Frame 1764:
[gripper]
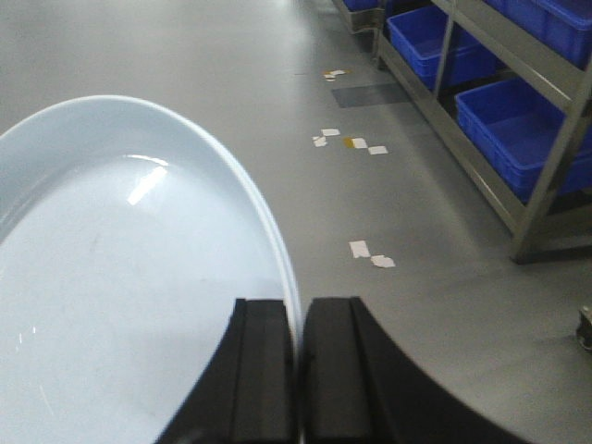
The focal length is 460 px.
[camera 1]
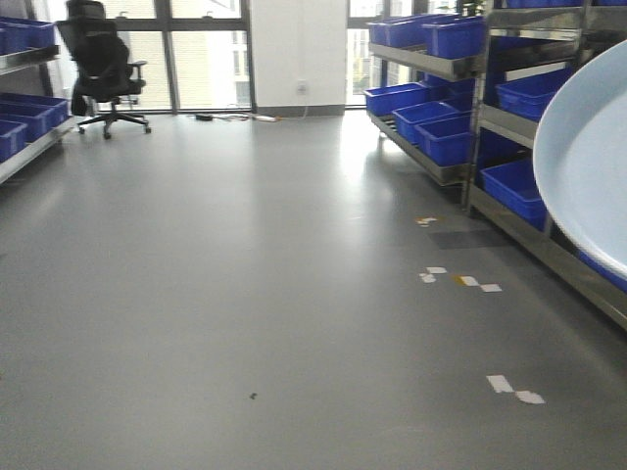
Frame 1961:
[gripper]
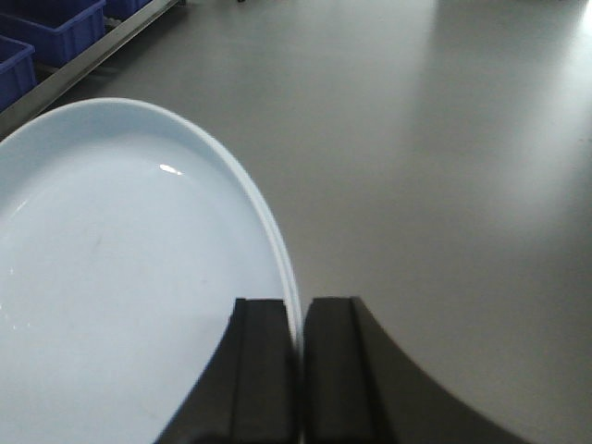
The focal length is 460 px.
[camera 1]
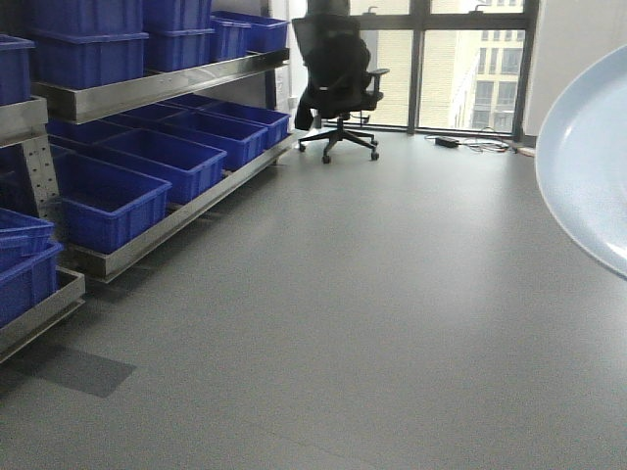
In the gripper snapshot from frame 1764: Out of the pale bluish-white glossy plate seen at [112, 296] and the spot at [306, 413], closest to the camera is the spot at [306, 413].
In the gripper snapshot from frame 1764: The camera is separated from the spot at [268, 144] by 72 inches.
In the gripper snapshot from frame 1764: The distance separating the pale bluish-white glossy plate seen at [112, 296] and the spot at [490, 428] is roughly 6 inches.
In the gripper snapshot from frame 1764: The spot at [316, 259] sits 55 inches from the camera.
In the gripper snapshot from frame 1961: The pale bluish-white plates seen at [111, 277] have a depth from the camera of 7 inches.
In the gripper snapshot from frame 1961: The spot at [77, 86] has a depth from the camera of 86 inches.
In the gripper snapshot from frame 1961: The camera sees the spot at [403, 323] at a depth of 47 inches.
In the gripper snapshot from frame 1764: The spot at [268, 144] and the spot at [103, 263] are 65 inches apart.
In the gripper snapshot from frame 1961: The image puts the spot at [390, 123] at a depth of 74 inches.
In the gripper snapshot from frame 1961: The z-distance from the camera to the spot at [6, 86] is 63 inches.
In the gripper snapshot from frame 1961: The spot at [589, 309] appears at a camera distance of 48 inches.
